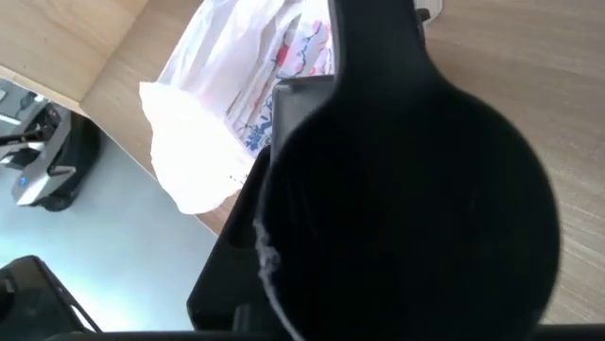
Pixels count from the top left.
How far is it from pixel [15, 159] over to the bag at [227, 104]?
I'd say 210.1 cm.

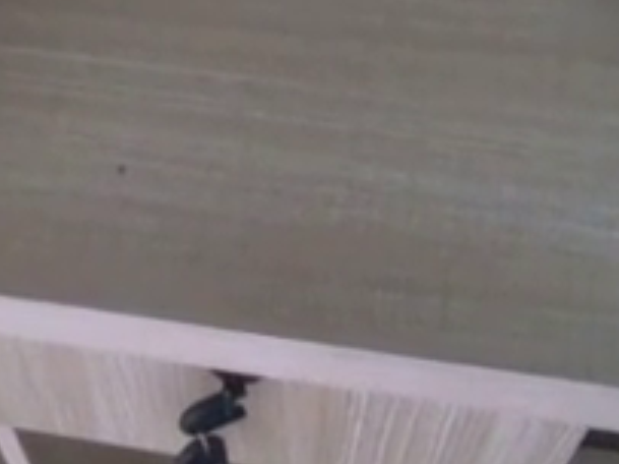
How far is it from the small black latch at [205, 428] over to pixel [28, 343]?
I'd say 8.1 cm.

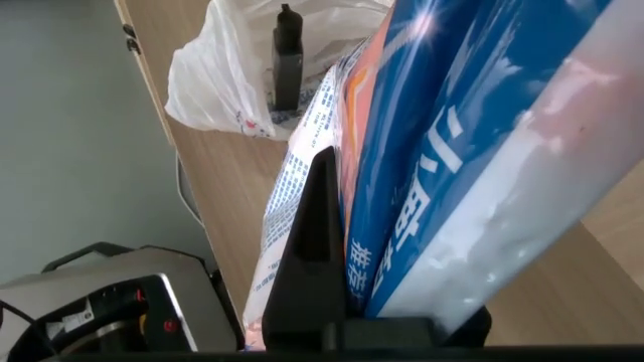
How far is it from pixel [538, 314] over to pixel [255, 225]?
I'd say 37.7 cm.

